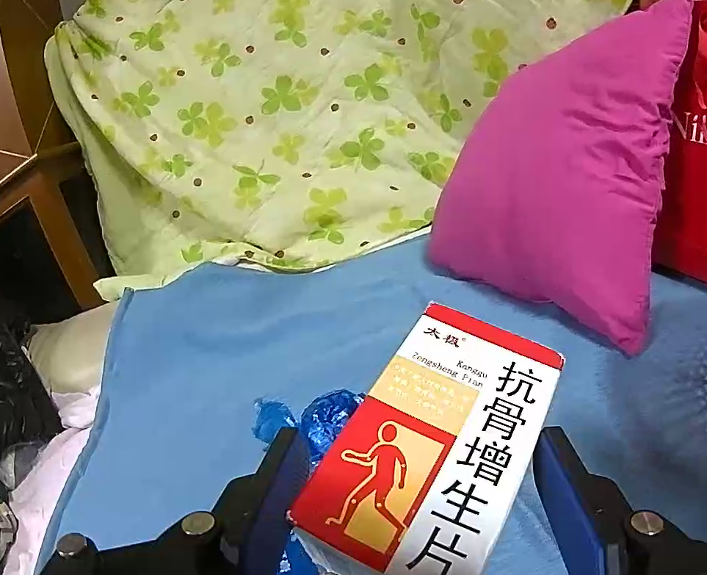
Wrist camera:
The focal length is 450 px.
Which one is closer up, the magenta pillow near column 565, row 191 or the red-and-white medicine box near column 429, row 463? The red-and-white medicine box
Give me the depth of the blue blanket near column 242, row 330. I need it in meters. About 0.664 meters
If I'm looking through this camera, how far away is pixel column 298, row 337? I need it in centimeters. About 61.5 centimeters
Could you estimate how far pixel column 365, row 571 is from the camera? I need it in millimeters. About 85 millimeters
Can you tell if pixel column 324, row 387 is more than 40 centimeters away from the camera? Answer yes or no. Yes
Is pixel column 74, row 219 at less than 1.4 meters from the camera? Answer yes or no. Yes
